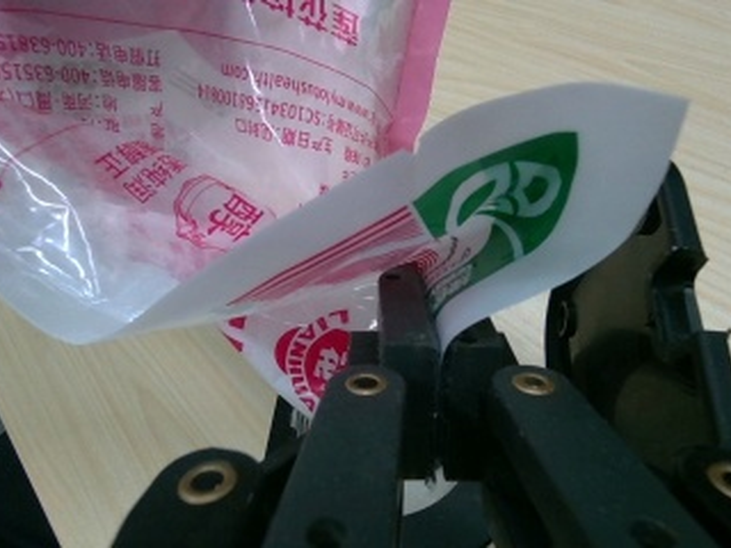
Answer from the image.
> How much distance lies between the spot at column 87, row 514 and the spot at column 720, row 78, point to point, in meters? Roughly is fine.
0.43 m
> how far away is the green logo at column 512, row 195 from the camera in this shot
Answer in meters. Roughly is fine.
0.08 m
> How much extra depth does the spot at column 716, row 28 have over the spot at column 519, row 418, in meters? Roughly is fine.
0.26 m
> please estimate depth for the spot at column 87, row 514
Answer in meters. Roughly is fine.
0.24 m
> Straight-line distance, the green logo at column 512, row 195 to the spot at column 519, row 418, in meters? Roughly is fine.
0.03 m
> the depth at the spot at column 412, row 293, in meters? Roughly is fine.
0.09 m
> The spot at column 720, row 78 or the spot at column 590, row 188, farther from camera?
the spot at column 720, row 78
